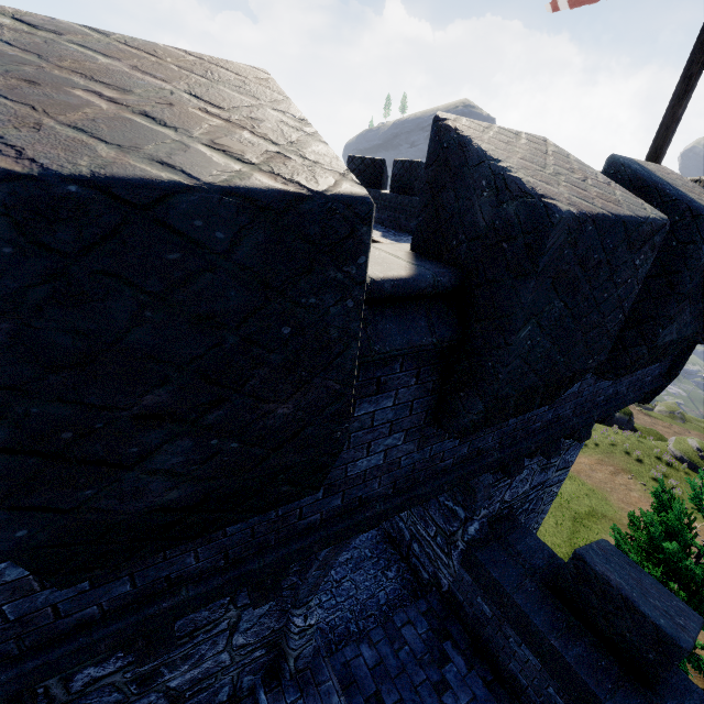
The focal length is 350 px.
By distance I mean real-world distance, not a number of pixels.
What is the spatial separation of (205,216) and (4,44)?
1.00 m

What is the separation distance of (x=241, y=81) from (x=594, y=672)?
7.17 metres

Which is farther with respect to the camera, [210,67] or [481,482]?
[481,482]

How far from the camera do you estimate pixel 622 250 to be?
2.34 m

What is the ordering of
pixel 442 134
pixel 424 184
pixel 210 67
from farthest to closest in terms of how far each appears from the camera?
1. pixel 424 184
2. pixel 442 134
3. pixel 210 67

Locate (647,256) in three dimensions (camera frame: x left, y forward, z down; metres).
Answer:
(-2.16, 2.57, -0.69)

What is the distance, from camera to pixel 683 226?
3.33 metres

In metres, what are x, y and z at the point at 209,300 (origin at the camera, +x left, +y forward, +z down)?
(0.46, 1.14, -0.17)

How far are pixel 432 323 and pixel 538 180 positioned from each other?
1.06 m

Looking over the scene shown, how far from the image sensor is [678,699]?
4.41 metres

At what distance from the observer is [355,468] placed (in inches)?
111

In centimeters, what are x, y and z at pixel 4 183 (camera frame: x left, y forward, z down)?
(78, 80, -38)

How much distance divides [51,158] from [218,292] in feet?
1.63

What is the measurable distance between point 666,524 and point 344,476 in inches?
423

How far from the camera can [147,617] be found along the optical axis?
2.30 m

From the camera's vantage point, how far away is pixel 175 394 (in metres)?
1.22

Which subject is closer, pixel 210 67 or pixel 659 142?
pixel 210 67

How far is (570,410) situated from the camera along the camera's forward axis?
15.1 feet

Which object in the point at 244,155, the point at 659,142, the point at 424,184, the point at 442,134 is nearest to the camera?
the point at 244,155

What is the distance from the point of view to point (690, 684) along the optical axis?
4.55m

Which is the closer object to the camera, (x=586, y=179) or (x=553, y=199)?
(x=553, y=199)

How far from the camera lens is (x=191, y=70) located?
1.56 m

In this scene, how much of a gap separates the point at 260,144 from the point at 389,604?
27.0ft
